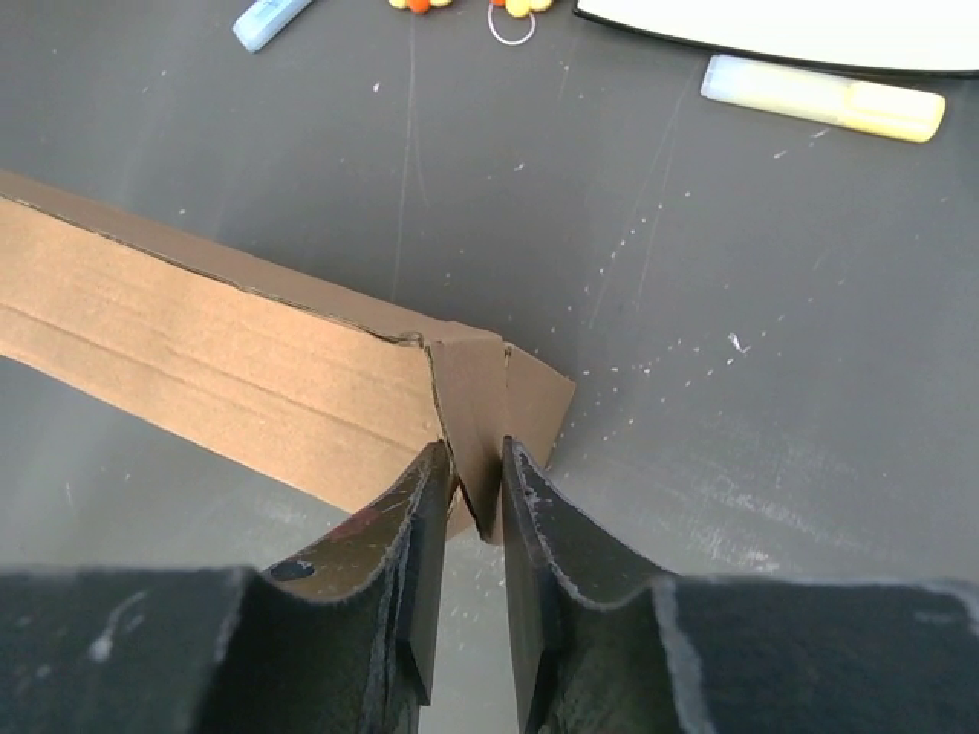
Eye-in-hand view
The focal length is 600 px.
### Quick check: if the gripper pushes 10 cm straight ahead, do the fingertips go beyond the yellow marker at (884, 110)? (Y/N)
N

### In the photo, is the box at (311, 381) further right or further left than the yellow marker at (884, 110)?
Left

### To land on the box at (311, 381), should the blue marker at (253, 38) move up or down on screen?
Down

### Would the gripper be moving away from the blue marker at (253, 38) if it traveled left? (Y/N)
N

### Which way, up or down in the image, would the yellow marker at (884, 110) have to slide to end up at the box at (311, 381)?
Down

